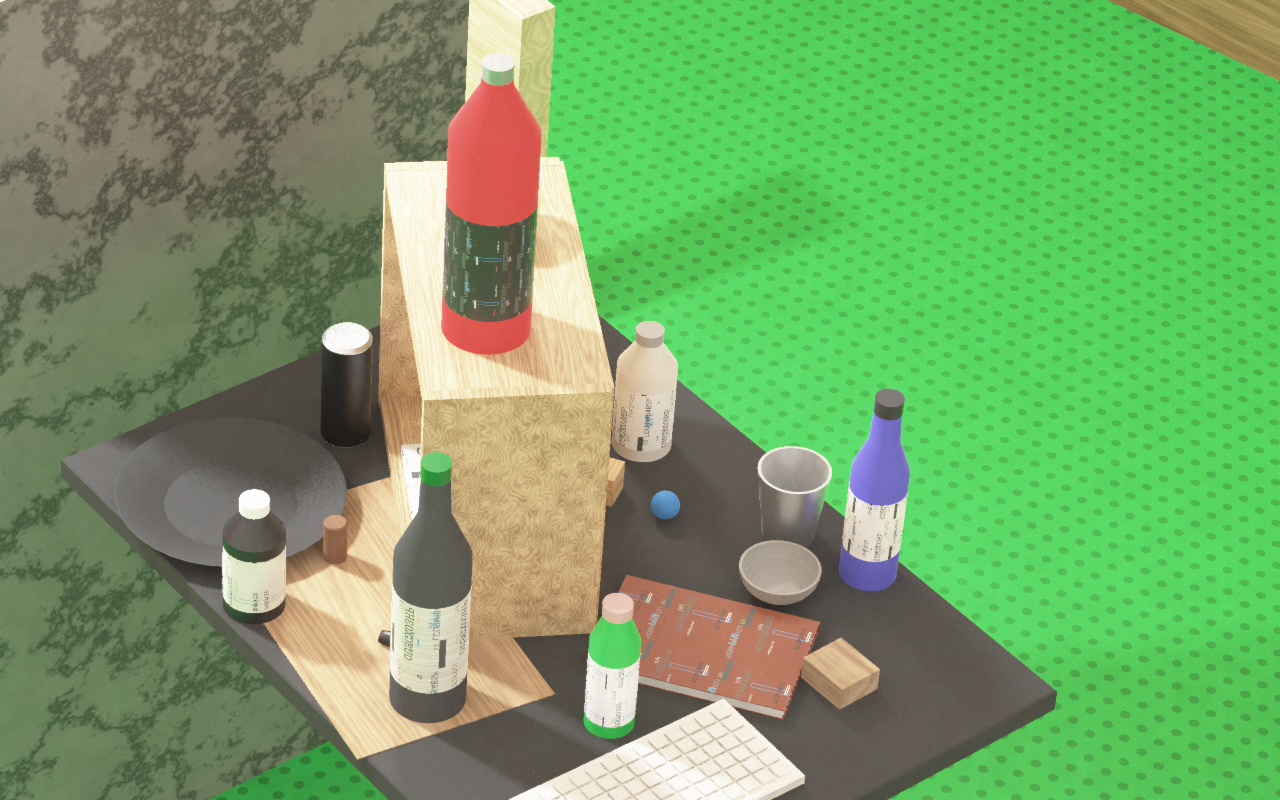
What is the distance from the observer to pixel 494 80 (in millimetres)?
3730

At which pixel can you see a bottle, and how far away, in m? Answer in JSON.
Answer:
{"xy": [612, 670], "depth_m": 3.883}

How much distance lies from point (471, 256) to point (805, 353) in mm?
1922

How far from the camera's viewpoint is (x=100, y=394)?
4428 mm

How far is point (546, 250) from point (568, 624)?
0.376m

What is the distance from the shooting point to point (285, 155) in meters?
4.414

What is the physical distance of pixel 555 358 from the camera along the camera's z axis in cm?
389.7

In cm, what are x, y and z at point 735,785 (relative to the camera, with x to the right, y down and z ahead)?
(9.2, 37.1, 387.5)

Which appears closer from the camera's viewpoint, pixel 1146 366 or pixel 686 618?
pixel 686 618

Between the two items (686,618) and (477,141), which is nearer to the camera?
(477,141)

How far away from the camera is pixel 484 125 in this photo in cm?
374.5

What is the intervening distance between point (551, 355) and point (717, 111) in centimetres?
230.4

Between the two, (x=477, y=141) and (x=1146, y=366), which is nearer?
(x=477, y=141)

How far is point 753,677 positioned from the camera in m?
4.002

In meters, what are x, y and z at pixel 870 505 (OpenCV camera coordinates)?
(0.233, 0.107, 4.064)

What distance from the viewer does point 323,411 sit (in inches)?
167.00

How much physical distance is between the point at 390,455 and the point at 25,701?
65.7 centimetres

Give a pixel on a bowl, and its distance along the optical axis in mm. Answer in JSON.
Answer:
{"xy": [779, 572], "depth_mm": 4141}

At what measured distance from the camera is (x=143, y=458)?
4.199m
